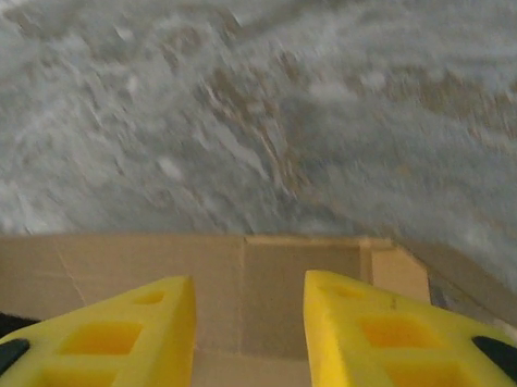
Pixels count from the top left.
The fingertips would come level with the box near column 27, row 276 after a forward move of 8.9 cm.
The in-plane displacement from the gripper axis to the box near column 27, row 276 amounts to 10.8 cm left and 8.1 cm down.
